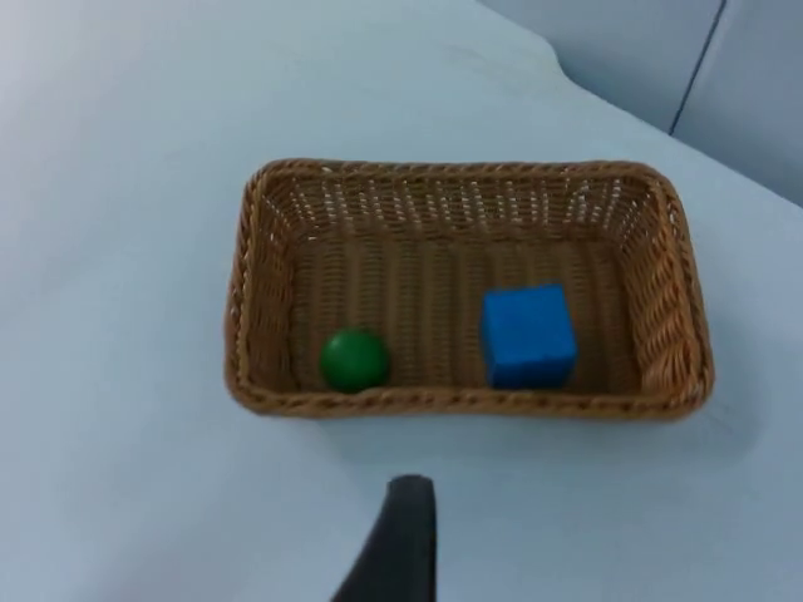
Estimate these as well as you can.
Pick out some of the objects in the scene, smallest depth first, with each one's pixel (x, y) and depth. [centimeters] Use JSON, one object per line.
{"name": "blue cube", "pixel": [527, 335], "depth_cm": 46.4}
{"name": "green ball", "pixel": [350, 360], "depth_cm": 47.3}
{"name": "brown wicker basket", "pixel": [407, 253], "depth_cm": 55.7}

